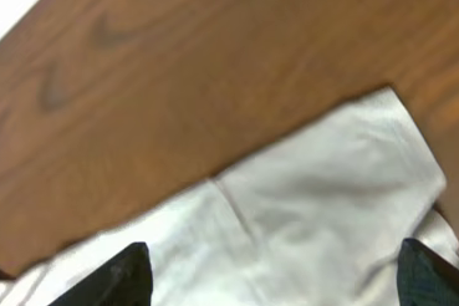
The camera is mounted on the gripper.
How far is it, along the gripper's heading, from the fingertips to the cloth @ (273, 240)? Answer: 213 mm
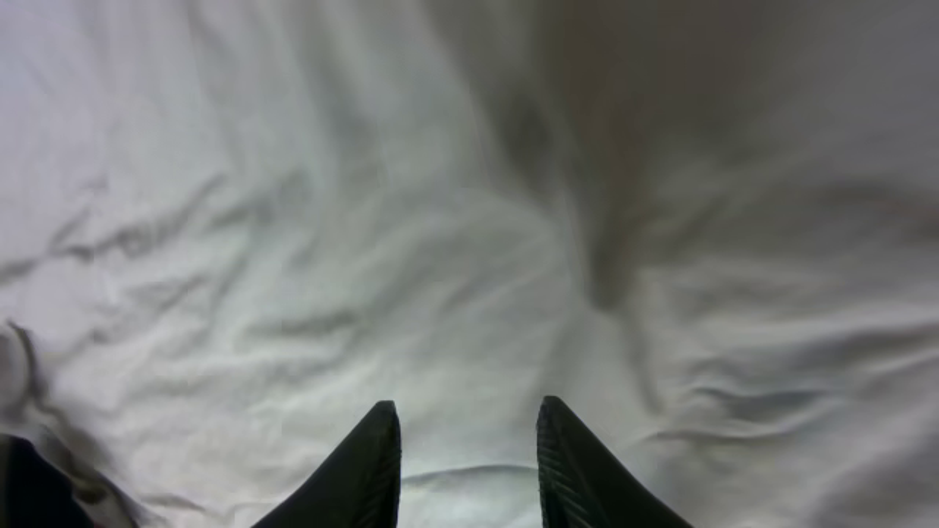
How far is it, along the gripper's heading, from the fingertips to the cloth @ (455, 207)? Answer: 62 mm
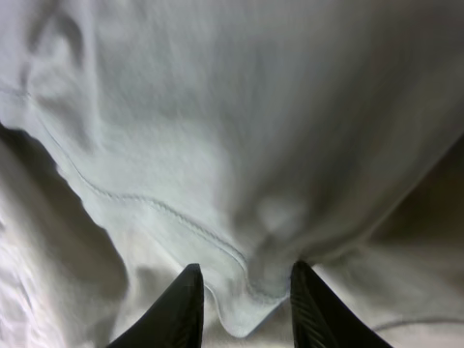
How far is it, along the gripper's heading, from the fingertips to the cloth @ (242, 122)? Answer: 18 mm
